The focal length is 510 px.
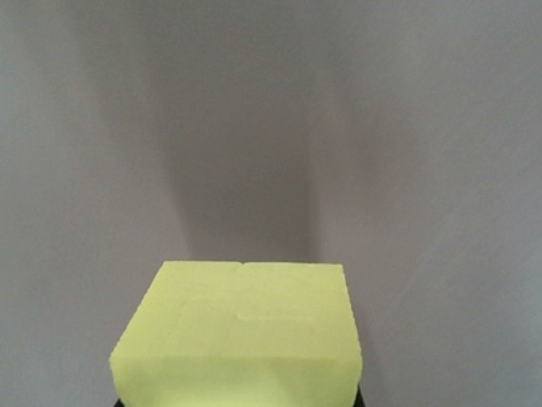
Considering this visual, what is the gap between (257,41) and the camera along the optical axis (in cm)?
23.2

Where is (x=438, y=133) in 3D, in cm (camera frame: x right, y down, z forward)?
(7.1, -2.9, 21.7)

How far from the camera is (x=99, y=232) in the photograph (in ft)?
0.91

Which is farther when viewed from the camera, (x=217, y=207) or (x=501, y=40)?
(x=217, y=207)

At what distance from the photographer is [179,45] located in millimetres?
243

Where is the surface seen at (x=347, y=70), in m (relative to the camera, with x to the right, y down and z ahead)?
(0.033, -0.057, 0.223)

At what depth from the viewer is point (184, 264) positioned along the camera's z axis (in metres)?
0.17

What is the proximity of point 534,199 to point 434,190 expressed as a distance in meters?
0.04

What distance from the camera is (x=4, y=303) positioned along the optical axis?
310mm

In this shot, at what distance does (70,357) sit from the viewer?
0.995 ft

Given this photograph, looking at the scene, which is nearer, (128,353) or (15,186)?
(128,353)

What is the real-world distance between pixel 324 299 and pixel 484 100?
11.8cm

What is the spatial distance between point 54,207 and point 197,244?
3.45 inches

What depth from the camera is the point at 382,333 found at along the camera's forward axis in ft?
0.79

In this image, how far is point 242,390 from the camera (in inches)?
4.89

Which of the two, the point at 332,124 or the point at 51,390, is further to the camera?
the point at 51,390

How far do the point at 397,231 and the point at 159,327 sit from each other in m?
0.13

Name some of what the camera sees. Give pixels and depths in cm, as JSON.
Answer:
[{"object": "yellow block", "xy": [241, 333], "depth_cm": 13.1}]
